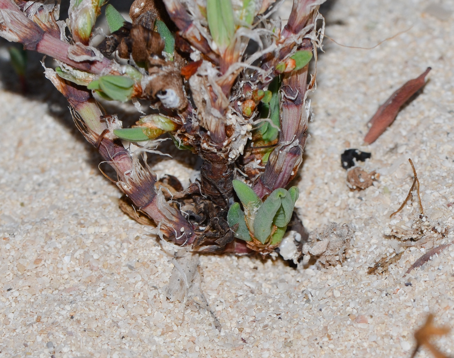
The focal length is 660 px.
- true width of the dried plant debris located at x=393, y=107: 0.3 centimetres
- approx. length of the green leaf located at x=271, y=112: 1.1 centimetres
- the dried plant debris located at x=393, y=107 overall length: 1.9 centimetres
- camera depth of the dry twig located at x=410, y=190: 11.2 centimetres
